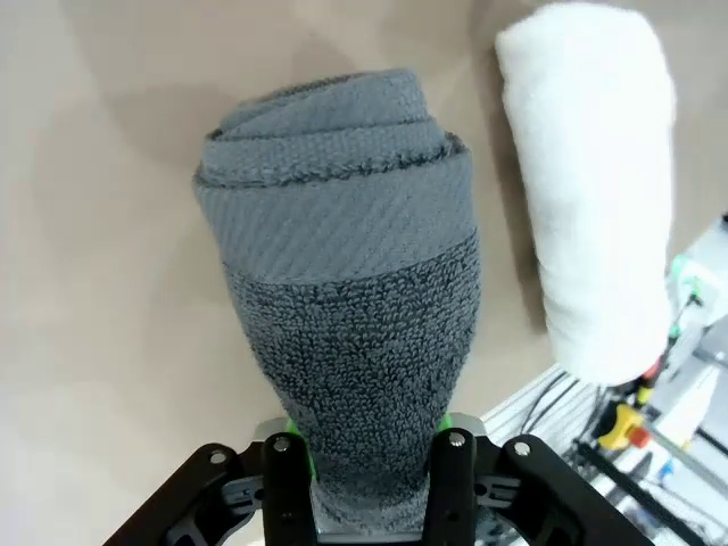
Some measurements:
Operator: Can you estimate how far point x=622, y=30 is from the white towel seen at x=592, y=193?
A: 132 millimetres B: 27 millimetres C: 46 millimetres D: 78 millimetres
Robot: D
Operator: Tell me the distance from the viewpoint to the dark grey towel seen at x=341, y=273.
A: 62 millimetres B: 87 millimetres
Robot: B
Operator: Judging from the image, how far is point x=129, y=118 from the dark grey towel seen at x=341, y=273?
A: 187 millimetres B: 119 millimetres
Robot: B
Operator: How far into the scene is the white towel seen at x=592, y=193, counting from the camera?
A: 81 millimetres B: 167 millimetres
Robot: B
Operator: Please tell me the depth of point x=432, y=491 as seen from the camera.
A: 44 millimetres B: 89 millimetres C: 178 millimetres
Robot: B
